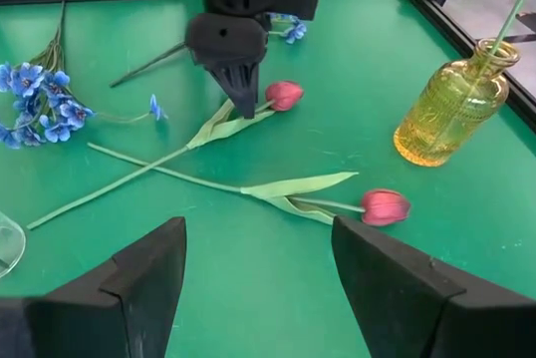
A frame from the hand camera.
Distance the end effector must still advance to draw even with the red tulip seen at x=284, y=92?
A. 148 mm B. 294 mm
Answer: B.
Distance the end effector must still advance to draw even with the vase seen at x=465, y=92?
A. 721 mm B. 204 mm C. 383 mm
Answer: B.
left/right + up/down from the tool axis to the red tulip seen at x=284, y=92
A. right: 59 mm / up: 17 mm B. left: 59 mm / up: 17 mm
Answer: A.
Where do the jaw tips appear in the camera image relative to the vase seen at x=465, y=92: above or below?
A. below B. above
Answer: A.
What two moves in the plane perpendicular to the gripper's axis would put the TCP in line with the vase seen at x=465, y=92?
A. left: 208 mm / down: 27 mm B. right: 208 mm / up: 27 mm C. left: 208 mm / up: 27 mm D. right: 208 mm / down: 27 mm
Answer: B.
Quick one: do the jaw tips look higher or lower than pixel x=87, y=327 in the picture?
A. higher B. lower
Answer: A.
